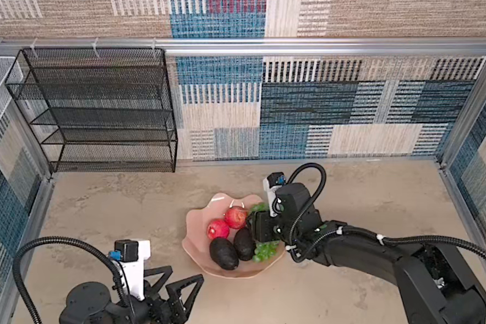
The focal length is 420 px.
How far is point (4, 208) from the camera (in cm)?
105.5
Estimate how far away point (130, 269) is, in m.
0.636
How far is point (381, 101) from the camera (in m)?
1.127
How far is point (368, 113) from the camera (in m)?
1.159
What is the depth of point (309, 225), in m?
0.790
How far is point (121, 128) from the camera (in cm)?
117.2
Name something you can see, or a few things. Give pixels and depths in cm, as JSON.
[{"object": "black wire shelf rack", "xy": [85, 110], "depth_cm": 112.4}]
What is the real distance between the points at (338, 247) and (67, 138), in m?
0.827
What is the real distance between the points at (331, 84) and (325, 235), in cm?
52.1
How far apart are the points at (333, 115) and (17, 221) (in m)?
0.907
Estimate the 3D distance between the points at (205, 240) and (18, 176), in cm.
55.0
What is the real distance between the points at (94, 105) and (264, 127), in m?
0.469
